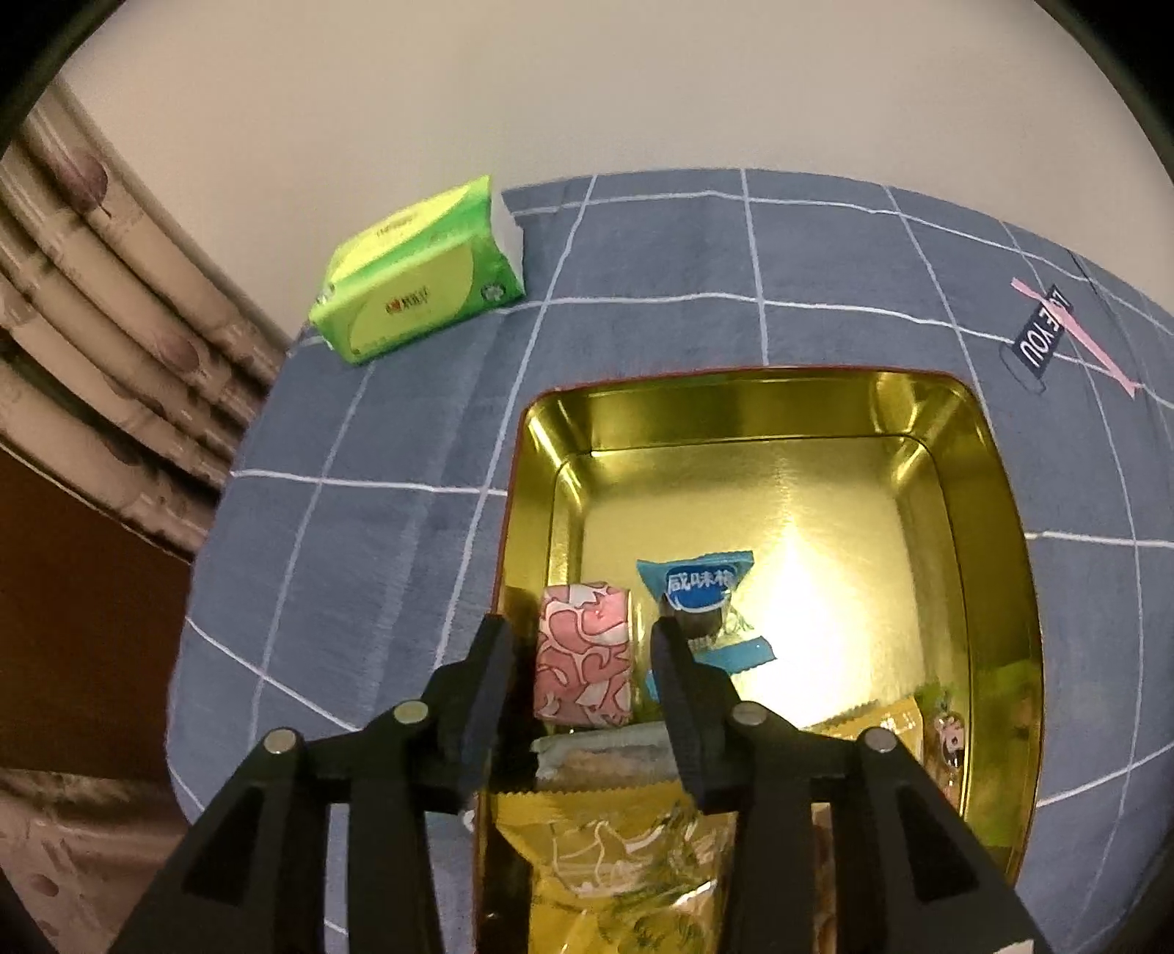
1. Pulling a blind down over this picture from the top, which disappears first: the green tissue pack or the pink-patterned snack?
The green tissue pack.
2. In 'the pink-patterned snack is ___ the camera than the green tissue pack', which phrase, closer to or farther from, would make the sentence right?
Closer to.
